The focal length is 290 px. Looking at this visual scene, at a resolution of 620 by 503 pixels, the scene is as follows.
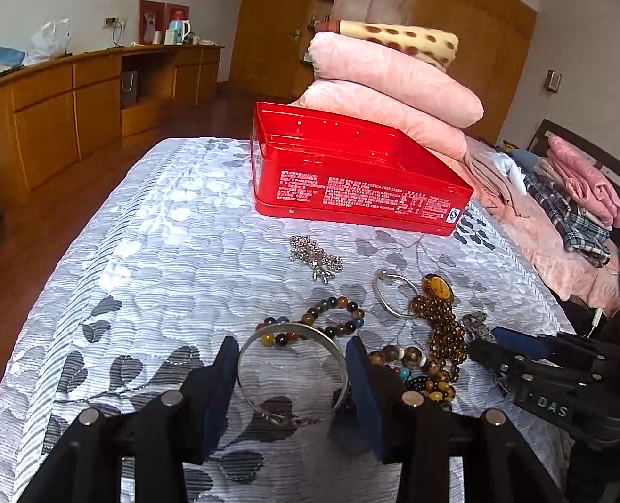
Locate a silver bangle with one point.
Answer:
(291,373)

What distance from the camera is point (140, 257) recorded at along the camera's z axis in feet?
0.64

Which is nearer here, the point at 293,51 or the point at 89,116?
the point at 89,116

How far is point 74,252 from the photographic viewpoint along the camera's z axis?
181 millimetres

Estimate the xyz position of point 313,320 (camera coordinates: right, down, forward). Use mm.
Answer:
(2, 43, 178)

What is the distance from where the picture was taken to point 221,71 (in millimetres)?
3272

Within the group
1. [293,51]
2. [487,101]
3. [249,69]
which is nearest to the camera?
[487,101]

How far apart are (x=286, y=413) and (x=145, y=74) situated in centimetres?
246.1

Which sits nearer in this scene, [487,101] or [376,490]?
[376,490]

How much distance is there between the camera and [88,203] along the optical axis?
3.154 feet

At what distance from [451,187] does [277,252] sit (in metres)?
0.20

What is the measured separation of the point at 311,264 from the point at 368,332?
7.4 cm

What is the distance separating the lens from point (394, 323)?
0.673 feet

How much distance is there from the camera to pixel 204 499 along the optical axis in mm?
88

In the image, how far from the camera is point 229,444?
11.4cm

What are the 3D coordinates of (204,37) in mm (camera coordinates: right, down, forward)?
(-1156, -2509, 2509)

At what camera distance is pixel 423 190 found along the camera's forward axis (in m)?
0.29

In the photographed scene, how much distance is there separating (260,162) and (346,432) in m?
0.23
